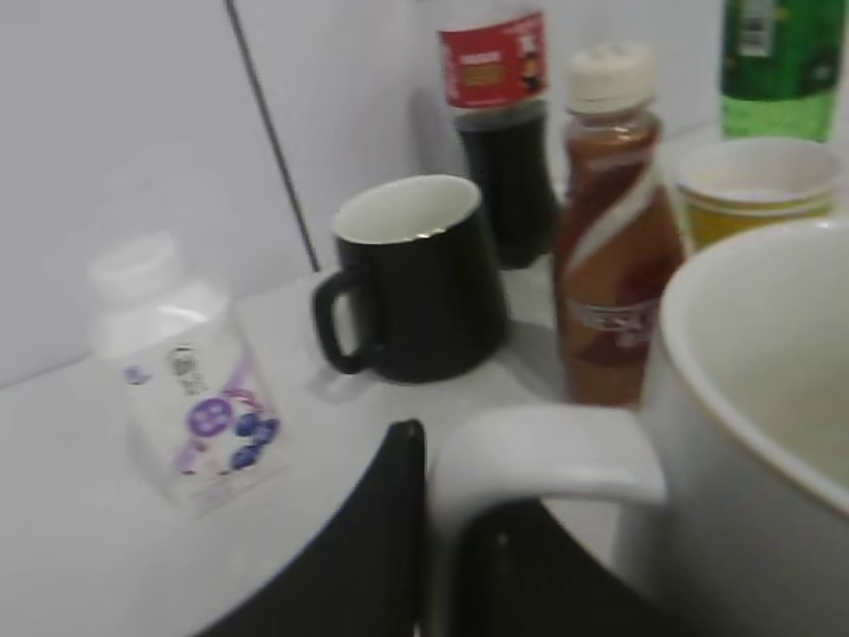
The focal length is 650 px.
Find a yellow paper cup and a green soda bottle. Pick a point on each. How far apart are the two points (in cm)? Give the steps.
Yellow paper cup: pixel (740, 185), depth ~ 33.4 cm
Green soda bottle: pixel (783, 43), depth ~ 33.6 cm
Difference in the image plane ~ 7.6 cm
Depth difference = 33.6 - 33.4 = 0.2 cm
Straight-line distance = sqrt(difference in the image plane**2 + depth difference**2) = sqrt(7.6**2 + 0.2**2) = 7.6 cm
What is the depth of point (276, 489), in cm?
30.7
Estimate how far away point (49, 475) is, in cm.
35.0
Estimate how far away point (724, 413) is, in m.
0.071
